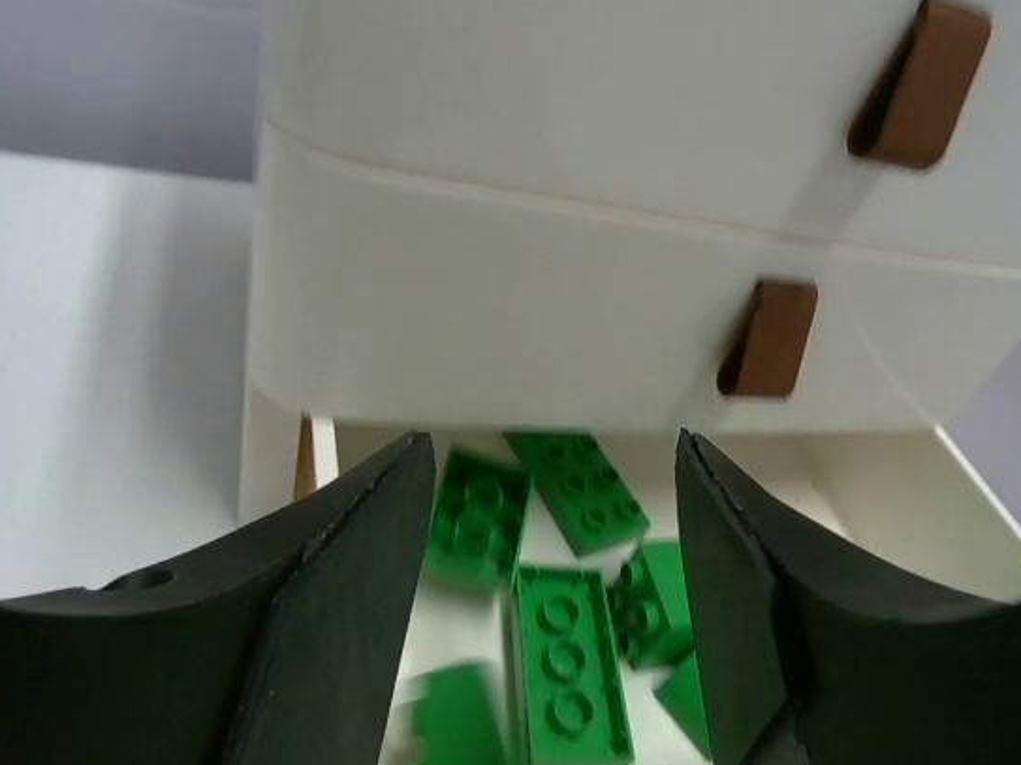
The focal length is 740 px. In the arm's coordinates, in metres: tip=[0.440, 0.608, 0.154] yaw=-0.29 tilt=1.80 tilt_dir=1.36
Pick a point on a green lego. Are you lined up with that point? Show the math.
Green lego: pixel (596, 512)
Where the gripper would land if lowered vertically: (440, 686)
Error right in the image ≈ 0.046 m
Error up in the image ≈ 0.075 m
Image right, in the arm's axes = (cos(yaw), sin(yaw)) = (cos(-0.29), sin(-0.29)) = (0.958, -0.286)
Image up, in the arm's axes = (-sin(yaw), cos(yaw)) = (0.286, 0.958)
Move = error right × image right + error up × image up = 0.046 × (0.958, -0.286) + 0.075 × (0.286, 0.958) = (0.066, 0.059) m
Target = tip + move = (0.440, 0.608) + (0.066, 0.059) = (0.506, 0.667) m
Length of the move = √(0.066² + 0.059²) = 0.089 m
Lined up (within 0.02 m)? 0.089 ≥ 0.02, so no
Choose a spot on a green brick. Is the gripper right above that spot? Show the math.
Green brick: pixel (681, 694)
Where the gripper would land if lowered vertically: (440, 686)
Error right in the image ≈ 0.078 m
Error up in the image ≈ 0.015 m
Image right, in the arm's axes = (cos(yaw), sin(yaw)) = (cos(-0.29), sin(-0.29)) = (0.958, -0.286)
Image up, in the arm's axes = (-sin(yaw), cos(yaw)) = (0.286, 0.958)
Move = error right × image right + error up × image up = 0.078 × (0.958, -0.286) + 0.015 × (0.286, 0.958) = (0.079, -0.008) m
Target = tip + move = (0.440, 0.608) + (0.079, -0.008) = (0.519, 0.600) m
Length of the move = √(0.079² + (-0.008)²) = 0.079 m
Lined up (within 0.02 m)? 0.079 ≥ 0.02, so no
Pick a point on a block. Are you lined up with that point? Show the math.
Block: pixel (647, 596)
Where the gripper would land if lowered vertically: (440, 686)
Error right in the image ≈ 0.059 m
Error up in the image ≈ 0.034 m
Image right, in the arm's axes = (cos(yaw), sin(yaw)) = (cos(-0.29), sin(-0.29)) = (0.958, -0.286)
Image up, in the arm's axes = (-sin(yaw), cos(yaw)) = (0.286, 0.958)
Move = error right × image right + error up × image up = 0.059 × (0.958, -0.286) + 0.034 × (0.286, 0.958) = (0.066, 0.016) m
Target = tip + move = (0.440, 0.608) + (0.066, 0.016) = (0.506, 0.624) m
Length of the move = √(0.066² + 0.016²) = 0.068 m
Lined up (within 0.02 m)? 0.068 ≥ 0.02, so no
